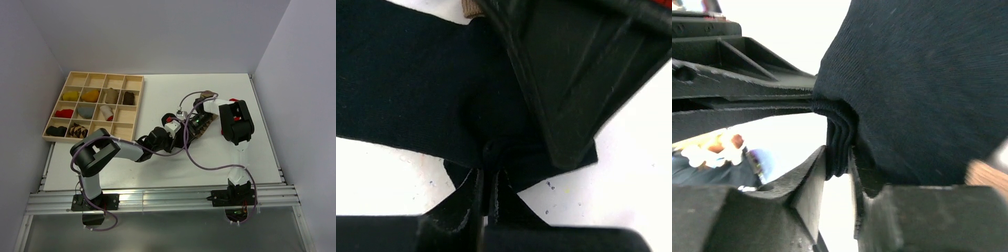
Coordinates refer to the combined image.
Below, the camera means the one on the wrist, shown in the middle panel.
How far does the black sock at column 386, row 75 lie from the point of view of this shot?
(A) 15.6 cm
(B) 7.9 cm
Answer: A
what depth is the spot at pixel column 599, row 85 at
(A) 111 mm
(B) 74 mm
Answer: A
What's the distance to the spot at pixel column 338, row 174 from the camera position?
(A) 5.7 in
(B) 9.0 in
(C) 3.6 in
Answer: A
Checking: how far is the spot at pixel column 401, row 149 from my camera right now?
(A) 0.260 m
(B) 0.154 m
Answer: B
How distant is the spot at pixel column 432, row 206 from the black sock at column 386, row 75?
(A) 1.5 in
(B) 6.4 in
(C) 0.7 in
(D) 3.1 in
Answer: D
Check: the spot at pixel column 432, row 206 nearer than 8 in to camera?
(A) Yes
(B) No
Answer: A
